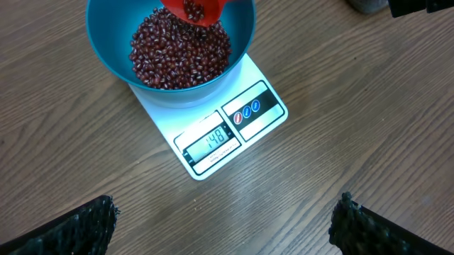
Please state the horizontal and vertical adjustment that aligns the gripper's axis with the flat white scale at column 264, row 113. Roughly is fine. right: 5 cm and down: 4 cm
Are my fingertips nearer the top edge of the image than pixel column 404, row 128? no
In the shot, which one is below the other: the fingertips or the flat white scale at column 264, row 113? the fingertips
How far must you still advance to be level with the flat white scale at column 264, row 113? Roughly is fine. approx. 21 cm
